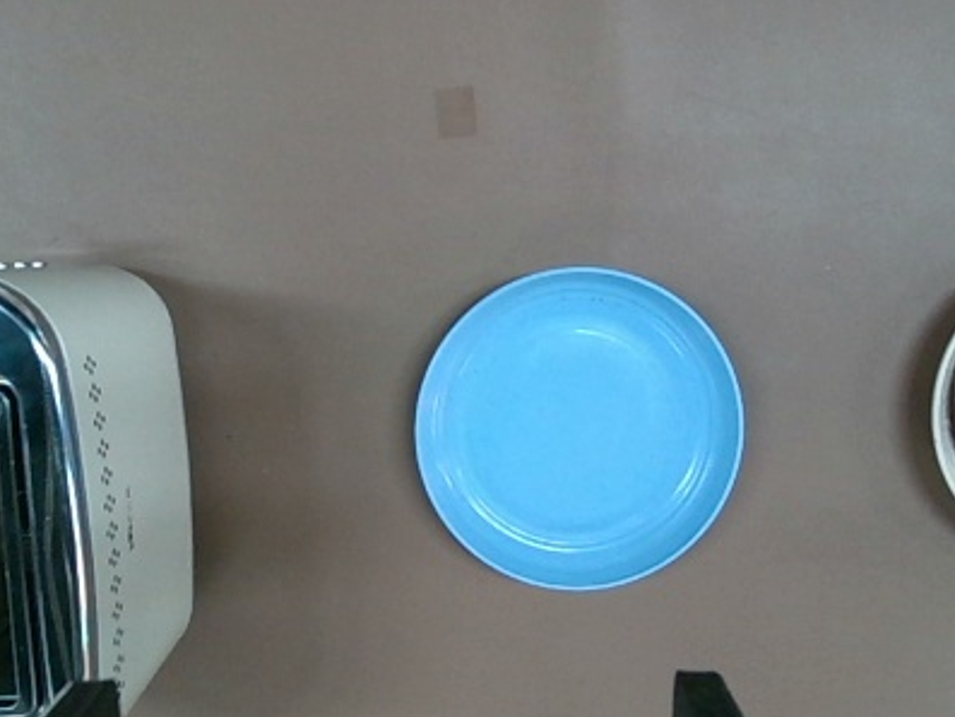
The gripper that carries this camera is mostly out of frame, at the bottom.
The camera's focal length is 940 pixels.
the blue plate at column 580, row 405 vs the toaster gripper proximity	The toaster.
